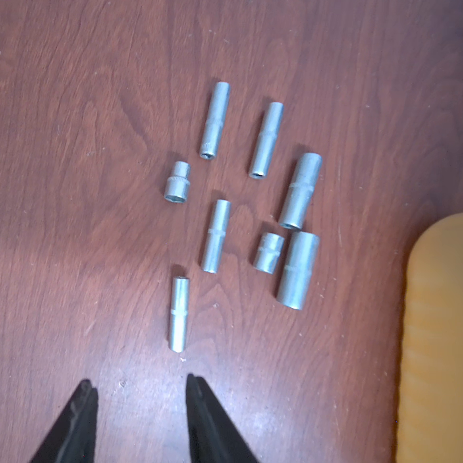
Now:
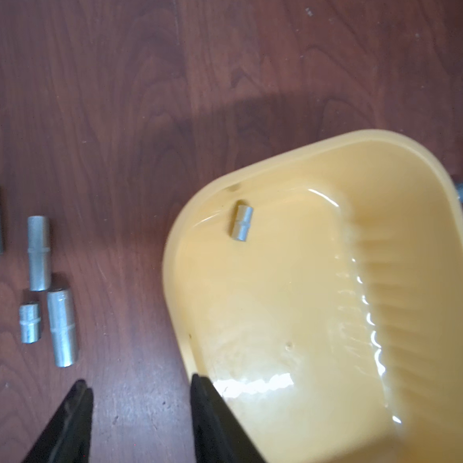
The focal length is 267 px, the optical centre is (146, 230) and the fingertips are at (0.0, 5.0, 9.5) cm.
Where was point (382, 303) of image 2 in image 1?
out of view
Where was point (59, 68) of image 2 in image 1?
[369, 27]
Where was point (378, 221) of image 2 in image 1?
out of view
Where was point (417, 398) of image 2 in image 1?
out of view
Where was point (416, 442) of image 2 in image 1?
out of view
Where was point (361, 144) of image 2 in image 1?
out of view
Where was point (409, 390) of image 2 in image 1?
out of view
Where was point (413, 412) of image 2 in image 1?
out of view
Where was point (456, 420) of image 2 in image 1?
out of view
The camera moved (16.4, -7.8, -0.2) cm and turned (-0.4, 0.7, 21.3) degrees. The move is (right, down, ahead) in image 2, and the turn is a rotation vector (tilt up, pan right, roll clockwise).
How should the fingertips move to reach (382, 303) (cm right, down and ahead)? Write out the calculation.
In image 1: out of view, so can't triangulate
Depth by eye ≈ 20.0 cm
Right of the camera ≈ 17.8 cm
Down from the camera ≈ 5.2 cm
Offset = (right, down, depth) − fingertips = (17.8, 5.2, 20.0) − (0.0, 5.0, 9.5) = (17.8, 0.2, 10.5) cm
Between the fingers? no
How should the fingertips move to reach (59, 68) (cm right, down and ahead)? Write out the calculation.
In image 1: (369, 27)
Lens distortion: small
Corrected for the turn = (369, 27) rotated by (0.4, -0.7, -21.3) degrees = (276, -41)
Shift in x = 276 − 59 = 217 px
Pixels from centre = 276 − 146 = 130 px
Depth = (focal length × move right − pixels from centre × move ahead) / shift = (267 × 16.4 − 130 × (-0.2)) / 217 = (4378.8 − (-26)) / 217 = 4404.8 / 217 = 20.3 cm
Right of the camera ≈ -6.6 cm
Down from the camera ≈ -11.6 cm
Offset = (right, down, depth) − fingertips = (-6.6, -11.6, 20.3) − (0.0, 5.0, 9.5) = (-6.6, -16.6, 10.8) cm
Between the fingers? no
